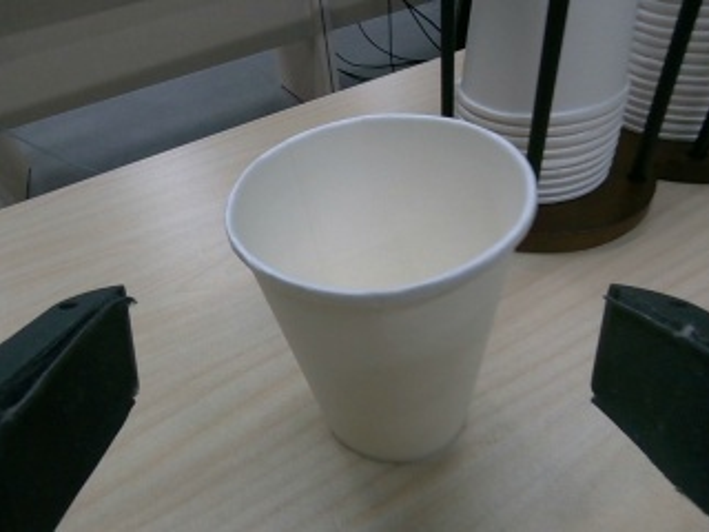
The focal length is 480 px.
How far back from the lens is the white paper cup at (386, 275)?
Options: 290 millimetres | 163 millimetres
163 millimetres
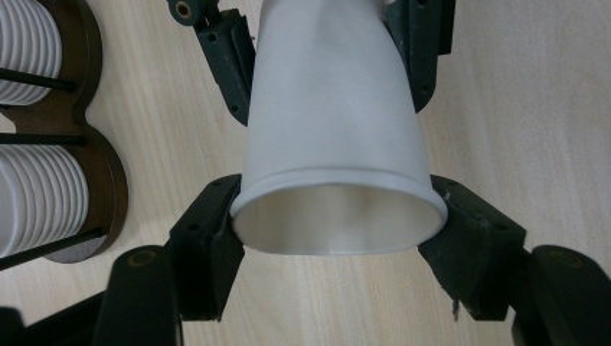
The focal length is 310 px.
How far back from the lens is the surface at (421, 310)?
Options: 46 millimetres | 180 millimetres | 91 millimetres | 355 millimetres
180 millimetres
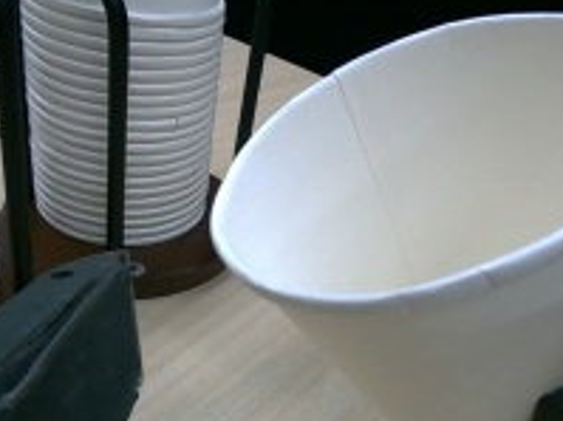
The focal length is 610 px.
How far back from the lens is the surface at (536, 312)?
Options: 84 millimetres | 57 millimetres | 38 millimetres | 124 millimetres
84 millimetres
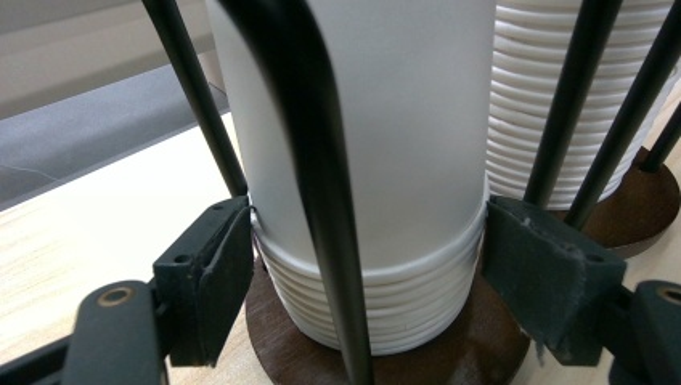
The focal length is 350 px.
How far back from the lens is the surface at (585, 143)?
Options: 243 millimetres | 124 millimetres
124 millimetres
